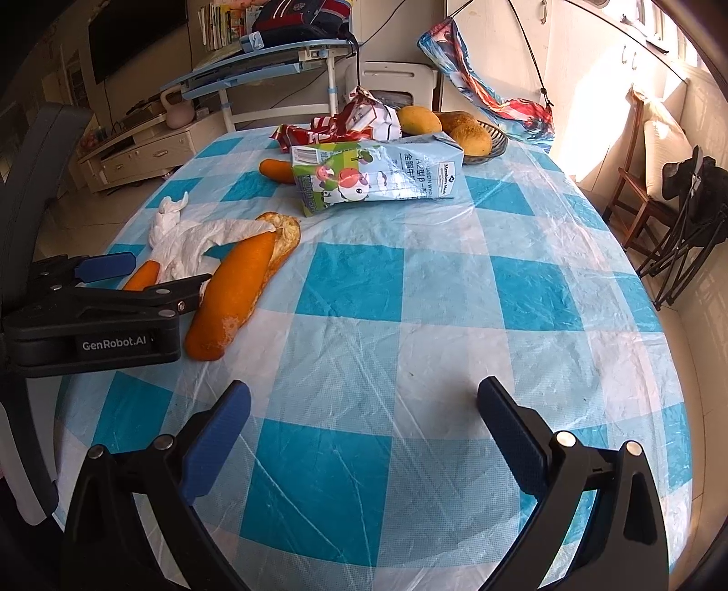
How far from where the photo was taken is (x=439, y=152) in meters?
0.173

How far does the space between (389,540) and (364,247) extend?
0.510 feet

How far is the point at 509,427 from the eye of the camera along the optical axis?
0.077 m

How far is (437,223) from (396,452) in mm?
148

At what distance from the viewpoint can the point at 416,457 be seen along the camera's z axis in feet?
0.320

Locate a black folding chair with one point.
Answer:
(691, 227)

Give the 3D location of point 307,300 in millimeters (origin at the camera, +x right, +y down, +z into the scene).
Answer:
(-31, -3, 147)

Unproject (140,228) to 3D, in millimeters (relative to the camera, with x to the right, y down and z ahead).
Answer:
(-222, -76, 203)

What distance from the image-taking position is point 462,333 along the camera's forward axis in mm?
131

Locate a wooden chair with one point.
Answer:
(643,195)

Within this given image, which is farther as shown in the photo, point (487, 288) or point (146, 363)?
point (487, 288)

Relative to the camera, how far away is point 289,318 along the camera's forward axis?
0.461 ft

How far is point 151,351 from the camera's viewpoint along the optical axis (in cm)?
8.5

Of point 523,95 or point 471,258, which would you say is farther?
point 523,95

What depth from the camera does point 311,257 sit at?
0.550 feet

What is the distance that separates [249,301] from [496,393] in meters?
0.121

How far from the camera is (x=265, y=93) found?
1.105 meters

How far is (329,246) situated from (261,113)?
134.2 cm

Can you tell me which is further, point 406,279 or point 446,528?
point 406,279
